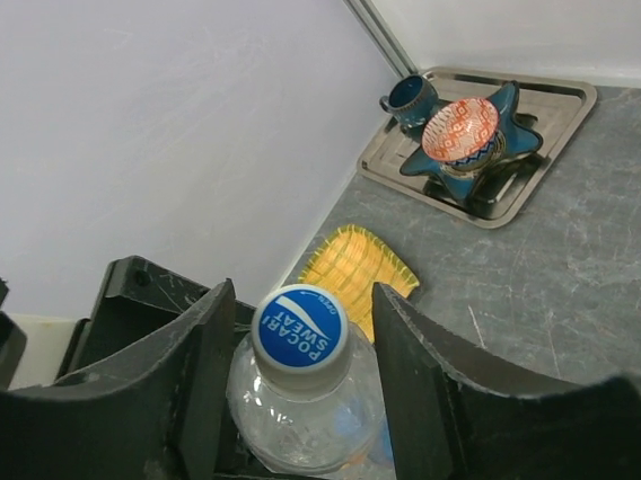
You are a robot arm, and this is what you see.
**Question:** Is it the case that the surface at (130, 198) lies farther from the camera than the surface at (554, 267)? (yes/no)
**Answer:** yes

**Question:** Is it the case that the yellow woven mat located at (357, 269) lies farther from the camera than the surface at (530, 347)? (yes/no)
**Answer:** yes

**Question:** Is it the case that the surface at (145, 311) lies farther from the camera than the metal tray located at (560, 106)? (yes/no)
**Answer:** no

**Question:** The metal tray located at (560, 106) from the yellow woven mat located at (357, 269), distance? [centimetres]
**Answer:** approx. 39.3 cm

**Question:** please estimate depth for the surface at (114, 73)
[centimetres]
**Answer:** approx. 63.1 cm

